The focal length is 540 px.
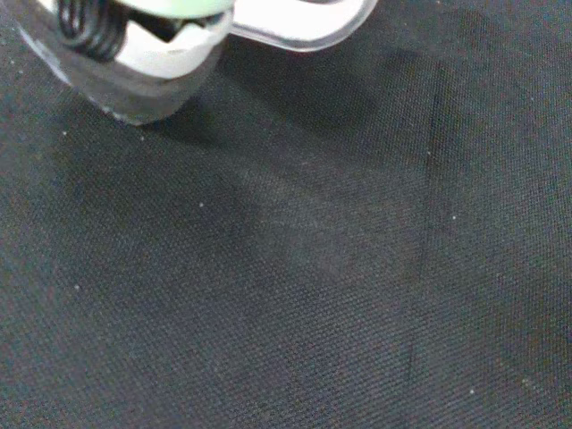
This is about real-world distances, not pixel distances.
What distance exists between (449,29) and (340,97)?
4.4 cm

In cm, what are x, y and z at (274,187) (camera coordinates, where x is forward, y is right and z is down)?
(11.6, -0.3, -0.6)

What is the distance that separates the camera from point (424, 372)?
10.0 centimetres

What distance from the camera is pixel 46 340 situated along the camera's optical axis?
93 mm

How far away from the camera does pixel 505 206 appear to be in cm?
12.3

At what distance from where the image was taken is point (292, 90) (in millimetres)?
132

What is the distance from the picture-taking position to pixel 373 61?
142 mm

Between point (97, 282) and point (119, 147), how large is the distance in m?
0.031

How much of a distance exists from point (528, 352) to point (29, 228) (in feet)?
0.319

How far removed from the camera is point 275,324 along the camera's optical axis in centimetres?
10.0

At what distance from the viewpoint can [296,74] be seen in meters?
0.135

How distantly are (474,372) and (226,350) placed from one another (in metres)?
0.046

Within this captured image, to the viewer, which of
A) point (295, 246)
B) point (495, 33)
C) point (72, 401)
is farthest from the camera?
point (495, 33)

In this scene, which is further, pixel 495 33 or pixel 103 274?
pixel 495 33

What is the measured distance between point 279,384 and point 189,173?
0.154ft

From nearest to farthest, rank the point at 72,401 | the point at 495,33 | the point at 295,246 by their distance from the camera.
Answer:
the point at 72,401 → the point at 295,246 → the point at 495,33

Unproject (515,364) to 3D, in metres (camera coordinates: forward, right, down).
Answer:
(0.104, 0.043, 0.028)

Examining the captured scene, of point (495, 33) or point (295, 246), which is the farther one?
point (495, 33)

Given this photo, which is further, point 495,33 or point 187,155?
point 495,33

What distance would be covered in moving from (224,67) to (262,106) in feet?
0.048

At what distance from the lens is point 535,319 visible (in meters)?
0.110

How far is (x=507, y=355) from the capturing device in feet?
0.343

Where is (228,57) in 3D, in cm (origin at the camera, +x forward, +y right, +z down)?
(13.4, -1.5, -3.9)
